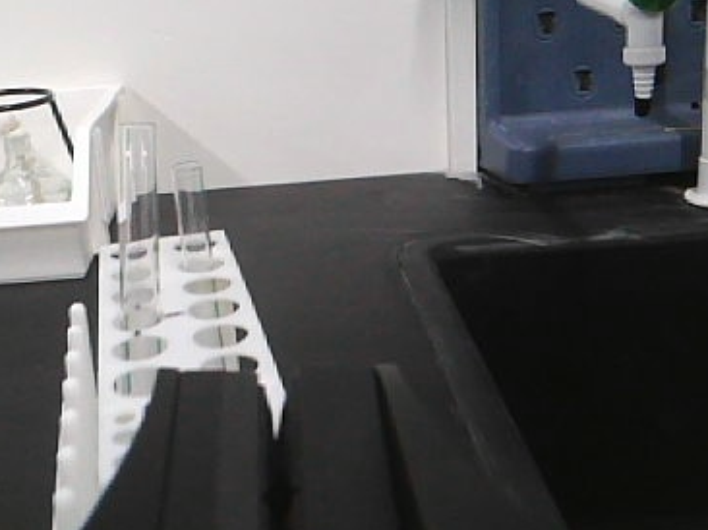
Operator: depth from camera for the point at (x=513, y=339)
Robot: Roughly 76.3 cm from the viewpoint.
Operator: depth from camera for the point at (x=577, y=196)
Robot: Roughly 83.1 cm from the viewpoint.
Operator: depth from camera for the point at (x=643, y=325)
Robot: Roughly 76.9 cm from the viewpoint.
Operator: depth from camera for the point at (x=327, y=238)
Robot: Roughly 78.0 cm from the viewpoint.
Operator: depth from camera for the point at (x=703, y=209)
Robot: Roughly 79.0 cm from the viewpoint.
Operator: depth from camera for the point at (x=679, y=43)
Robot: Roughly 88.5 cm from the viewpoint.
